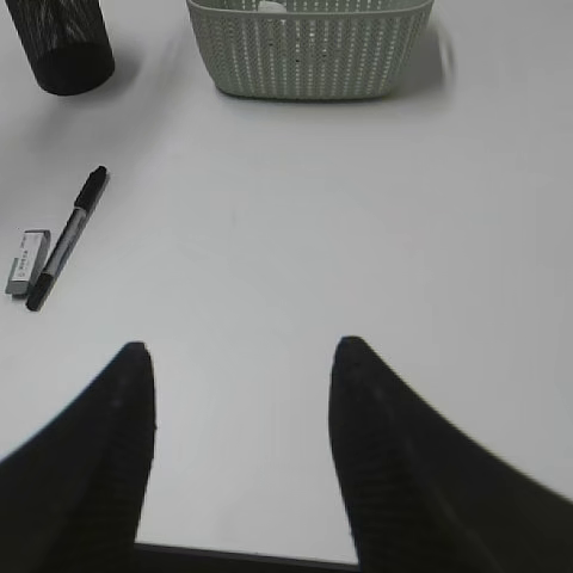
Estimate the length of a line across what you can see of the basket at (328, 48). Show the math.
Actual span ≈ 17.3 cm
Edge pixels: (199, 50), (411, 50)
Apparent span = 411 - 199 = 212 px
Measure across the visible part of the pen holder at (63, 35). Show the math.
Actual span ≈ 7.3 cm
Edge pixels: (25, 52), (105, 29)
Apparent span = √((105 - 25)² + (52 - 29)²) = 83 px
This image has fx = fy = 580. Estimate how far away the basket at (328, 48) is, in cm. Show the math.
Distance from the camera = focal length · actual span / apparent span = 580 · 17.3 / 212 = 47.3 cm
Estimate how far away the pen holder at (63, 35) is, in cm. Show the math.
Distance from the camera = focal length · actual span / apparent span = 580 · 7.3 / 83 = 51.0 cm
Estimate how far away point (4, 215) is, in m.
0.452
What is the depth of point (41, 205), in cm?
45.6
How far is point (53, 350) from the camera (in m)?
0.377
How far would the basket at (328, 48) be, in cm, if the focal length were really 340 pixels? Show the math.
Distance from the camera = focal length · actual span / apparent span = 340 · 17.3 / 212 = 27.7 cm
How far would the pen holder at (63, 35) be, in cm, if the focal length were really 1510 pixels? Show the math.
Distance from the camera = focal length · actual span / apparent span = 1510 · 7.3 / 83 = 132.8 cm
